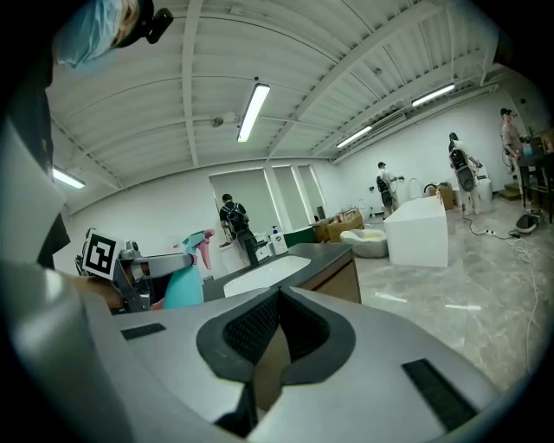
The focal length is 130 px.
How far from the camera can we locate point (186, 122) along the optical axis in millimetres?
1356

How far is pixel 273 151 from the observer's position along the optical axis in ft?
10.57

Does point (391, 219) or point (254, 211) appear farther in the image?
point (254, 211)

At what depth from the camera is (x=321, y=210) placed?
4714 mm

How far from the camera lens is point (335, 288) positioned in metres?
0.55

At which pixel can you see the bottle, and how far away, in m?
(186, 281), 0.184 m

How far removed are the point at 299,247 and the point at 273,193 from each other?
295.6 centimetres

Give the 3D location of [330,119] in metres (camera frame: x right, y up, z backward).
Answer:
(1.235, 2.506, -2.617)

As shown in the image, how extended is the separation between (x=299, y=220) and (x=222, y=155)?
2.82 m

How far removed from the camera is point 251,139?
272.3 centimetres

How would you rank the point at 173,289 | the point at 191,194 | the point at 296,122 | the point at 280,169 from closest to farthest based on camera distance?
the point at 173,289
the point at 296,122
the point at 191,194
the point at 280,169

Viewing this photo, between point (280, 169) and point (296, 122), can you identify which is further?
point (280, 169)

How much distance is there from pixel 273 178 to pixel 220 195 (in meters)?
1.57

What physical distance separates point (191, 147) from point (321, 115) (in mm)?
2804

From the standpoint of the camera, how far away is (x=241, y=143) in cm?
272.3

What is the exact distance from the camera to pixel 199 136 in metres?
1.97

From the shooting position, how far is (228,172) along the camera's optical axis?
3129 millimetres

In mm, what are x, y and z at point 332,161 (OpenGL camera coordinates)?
(2196, 2512, -4935)
